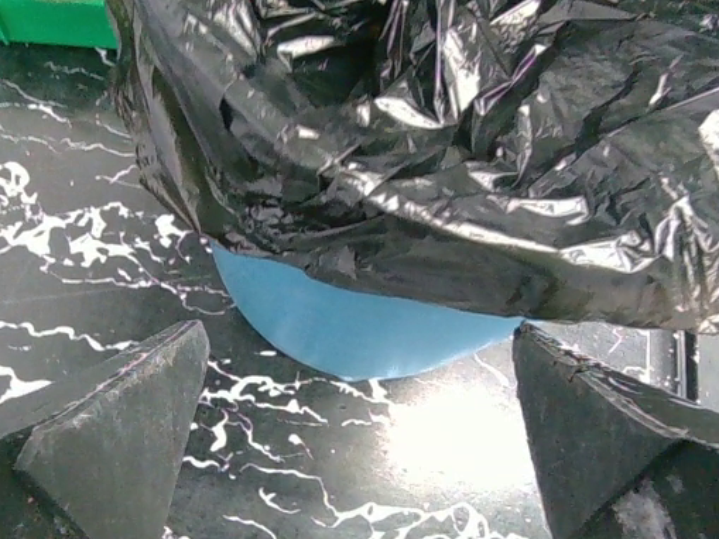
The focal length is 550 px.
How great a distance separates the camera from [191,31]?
119mm

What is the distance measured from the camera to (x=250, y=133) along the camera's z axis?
11.9 centimetres

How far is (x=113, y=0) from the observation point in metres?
0.16

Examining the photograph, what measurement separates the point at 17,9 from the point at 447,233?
41.0cm

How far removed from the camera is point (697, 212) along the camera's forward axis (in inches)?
4.96

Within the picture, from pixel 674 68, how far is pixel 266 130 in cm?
12.4

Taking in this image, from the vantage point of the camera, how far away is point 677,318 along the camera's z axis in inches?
5.05

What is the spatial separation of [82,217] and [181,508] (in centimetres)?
20.6

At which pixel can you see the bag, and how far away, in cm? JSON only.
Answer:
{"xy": [473, 106], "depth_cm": 17.7}

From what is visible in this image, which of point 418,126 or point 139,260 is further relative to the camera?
point 139,260

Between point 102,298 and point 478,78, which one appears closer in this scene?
point 478,78

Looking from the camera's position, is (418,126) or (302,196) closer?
(302,196)

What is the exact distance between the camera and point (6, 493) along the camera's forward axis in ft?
0.23

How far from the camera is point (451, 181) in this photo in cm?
12.9

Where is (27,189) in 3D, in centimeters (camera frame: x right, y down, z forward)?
(-23.1, -5.6, 38.2)

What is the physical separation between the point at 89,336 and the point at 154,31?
281 millimetres

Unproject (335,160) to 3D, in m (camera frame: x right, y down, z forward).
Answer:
(-0.005, -0.023, 0.117)

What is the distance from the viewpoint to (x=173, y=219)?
39.6cm
